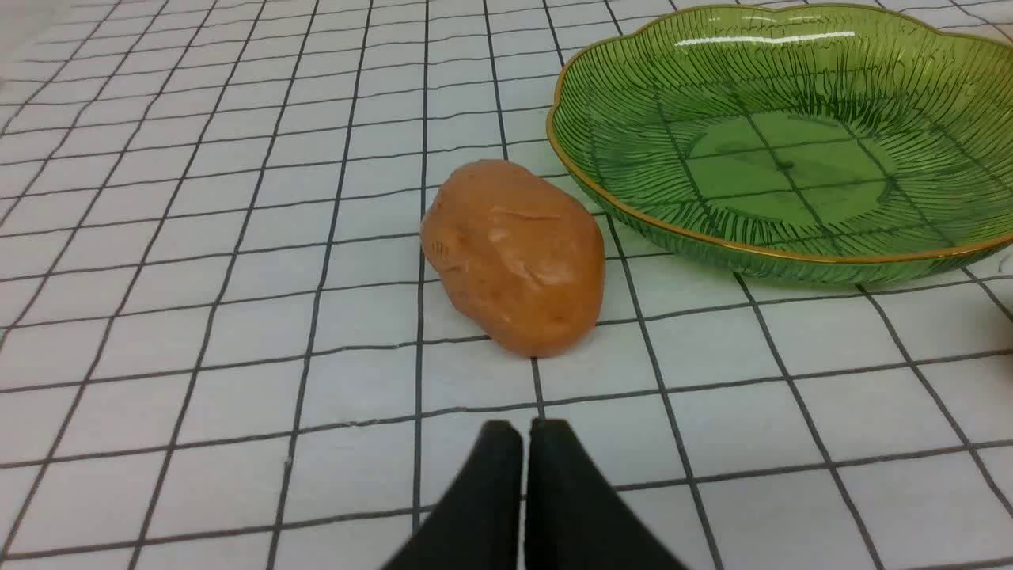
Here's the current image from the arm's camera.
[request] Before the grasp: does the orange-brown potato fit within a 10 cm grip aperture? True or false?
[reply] true
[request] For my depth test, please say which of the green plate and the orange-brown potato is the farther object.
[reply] the green plate
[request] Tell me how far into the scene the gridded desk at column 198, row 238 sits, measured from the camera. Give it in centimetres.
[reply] approx. 37 cm
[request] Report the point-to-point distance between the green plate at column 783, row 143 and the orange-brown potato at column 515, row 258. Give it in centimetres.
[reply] approx. 21 cm
